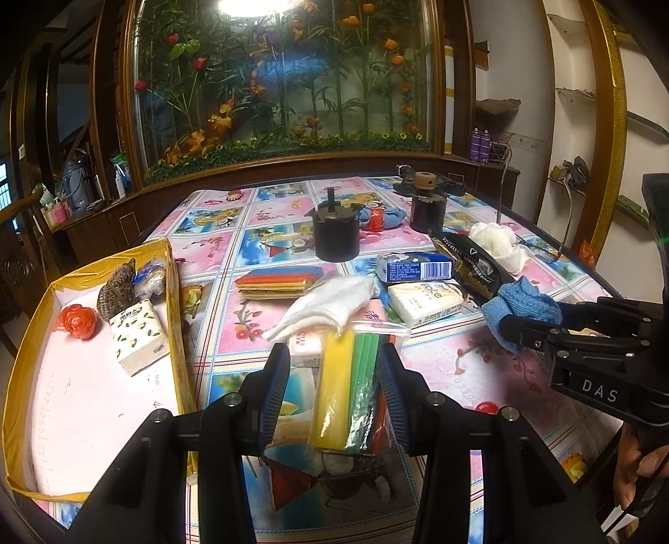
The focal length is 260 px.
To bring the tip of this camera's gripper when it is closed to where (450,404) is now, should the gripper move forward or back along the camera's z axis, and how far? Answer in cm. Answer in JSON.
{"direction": "back", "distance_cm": 5.9}

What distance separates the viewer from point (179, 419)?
6.5cm

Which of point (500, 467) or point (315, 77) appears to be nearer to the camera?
point (500, 467)

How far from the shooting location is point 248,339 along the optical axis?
221 mm

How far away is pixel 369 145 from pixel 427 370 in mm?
1428

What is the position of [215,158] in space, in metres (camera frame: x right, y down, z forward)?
(-0.648, -0.675, 1.189)

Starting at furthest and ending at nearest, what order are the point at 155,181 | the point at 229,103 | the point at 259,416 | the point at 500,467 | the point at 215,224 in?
the point at 155,181 > the point at 229,103 > the point at 215,224 > the point at 259,416 > the point at 500,467

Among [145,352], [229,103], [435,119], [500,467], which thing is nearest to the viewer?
[500,467]

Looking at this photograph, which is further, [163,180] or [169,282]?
[163,180]

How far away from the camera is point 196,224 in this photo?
45.9 cm

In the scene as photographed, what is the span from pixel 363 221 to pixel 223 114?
1.216 metres

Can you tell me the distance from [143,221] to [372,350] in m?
1.610

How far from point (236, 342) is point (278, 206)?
1.222ft

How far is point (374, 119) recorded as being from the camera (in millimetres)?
1279

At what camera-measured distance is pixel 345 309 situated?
16.8 cm

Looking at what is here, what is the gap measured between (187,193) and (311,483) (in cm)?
147.2

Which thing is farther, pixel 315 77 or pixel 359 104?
pixel 359 104

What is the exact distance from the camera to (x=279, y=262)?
1.080ft

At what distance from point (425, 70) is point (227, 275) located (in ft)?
5.456

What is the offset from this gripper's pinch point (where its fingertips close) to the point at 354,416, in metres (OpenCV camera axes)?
(0.012, 0.043, 0.003)

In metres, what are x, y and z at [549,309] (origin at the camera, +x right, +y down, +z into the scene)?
(0.151, 0.019, 0.133)

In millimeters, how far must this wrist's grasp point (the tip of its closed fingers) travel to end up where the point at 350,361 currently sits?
32

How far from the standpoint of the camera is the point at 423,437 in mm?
65

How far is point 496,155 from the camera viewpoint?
130.2 cm

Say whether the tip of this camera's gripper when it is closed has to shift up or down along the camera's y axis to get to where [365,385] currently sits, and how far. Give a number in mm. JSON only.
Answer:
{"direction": "down", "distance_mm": 27}

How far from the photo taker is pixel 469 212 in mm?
475

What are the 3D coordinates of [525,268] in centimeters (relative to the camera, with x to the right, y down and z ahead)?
(27.9, -1.9, 29.9)
